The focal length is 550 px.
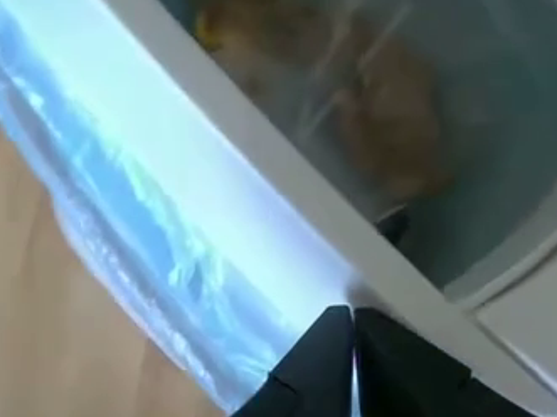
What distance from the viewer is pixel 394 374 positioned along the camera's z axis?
0.240 feet

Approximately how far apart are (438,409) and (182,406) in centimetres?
34.3

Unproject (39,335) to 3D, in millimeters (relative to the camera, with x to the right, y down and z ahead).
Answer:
(-158, 84, 362)

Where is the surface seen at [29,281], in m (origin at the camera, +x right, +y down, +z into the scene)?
(-0.168, 0.050, 0.372)

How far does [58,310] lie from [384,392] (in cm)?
34.0

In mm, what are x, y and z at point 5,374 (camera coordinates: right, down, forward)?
(-174, 106, 348)

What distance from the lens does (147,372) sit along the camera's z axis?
37.5 cm

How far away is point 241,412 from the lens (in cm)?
6.2

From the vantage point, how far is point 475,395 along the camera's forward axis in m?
0.065

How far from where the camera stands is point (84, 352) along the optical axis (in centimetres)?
36.7

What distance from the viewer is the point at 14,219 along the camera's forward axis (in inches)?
15.08

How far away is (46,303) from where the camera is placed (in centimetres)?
37.0

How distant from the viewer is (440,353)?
0.079 m

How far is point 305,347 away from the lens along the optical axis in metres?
0.082

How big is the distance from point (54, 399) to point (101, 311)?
6.3 centimetres
